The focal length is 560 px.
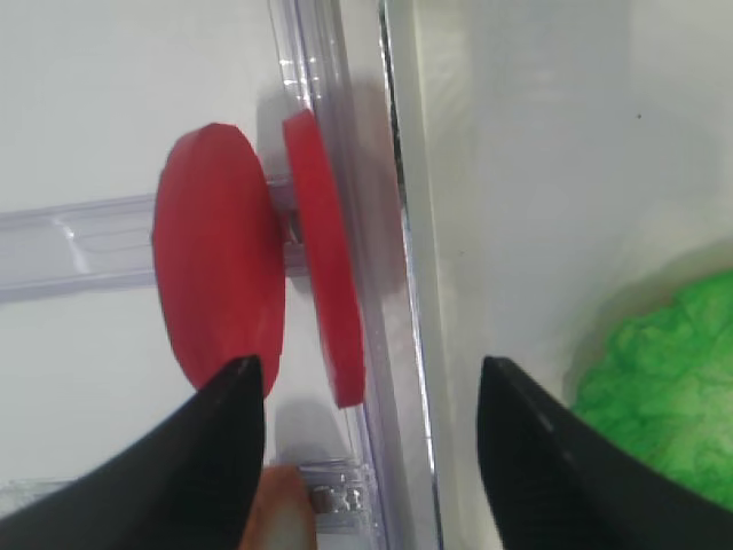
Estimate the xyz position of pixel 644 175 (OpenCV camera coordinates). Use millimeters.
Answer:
(94, -25, 193)

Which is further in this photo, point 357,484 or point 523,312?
point 357,484

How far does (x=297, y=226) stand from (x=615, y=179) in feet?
0.37

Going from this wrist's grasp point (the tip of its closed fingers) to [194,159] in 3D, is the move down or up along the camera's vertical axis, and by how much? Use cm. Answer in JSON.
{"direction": "up", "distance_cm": 5.0}

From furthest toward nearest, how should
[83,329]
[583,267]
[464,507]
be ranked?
[464,507]
[83,329]
[583,267]

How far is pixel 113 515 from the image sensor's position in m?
0.06

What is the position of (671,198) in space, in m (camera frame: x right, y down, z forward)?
(0.105, -0.018, 0.195)

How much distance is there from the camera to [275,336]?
0.598ft

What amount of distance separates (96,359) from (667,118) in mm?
234

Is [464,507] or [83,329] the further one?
[464,507]

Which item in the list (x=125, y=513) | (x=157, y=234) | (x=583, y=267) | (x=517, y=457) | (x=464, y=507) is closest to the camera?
(x=125, y=513)

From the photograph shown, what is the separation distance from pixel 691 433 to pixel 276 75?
197 mm

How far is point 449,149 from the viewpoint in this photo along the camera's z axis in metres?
0.20

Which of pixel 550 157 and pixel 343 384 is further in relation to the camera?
pixel 550 157

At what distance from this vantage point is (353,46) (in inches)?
7.26

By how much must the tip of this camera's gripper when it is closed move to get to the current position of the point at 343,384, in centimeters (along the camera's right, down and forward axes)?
(-0.7, 0.6, 1.9)

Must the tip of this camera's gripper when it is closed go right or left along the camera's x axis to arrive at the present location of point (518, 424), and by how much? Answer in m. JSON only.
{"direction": "right", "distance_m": 0.024}

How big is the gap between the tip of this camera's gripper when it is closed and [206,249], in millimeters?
51

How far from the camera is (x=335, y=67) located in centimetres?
18.7

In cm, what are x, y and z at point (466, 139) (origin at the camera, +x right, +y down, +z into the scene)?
(3.4, -3.8, 19.3)

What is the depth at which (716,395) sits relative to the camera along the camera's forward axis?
0.20 meters

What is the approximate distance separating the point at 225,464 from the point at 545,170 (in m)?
0.15

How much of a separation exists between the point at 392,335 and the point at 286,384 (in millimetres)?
51

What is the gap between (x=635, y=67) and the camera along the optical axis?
7.11 inches

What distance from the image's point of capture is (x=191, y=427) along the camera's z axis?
87 mm

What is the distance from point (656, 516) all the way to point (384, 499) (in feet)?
0.67

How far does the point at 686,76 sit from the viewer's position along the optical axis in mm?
180
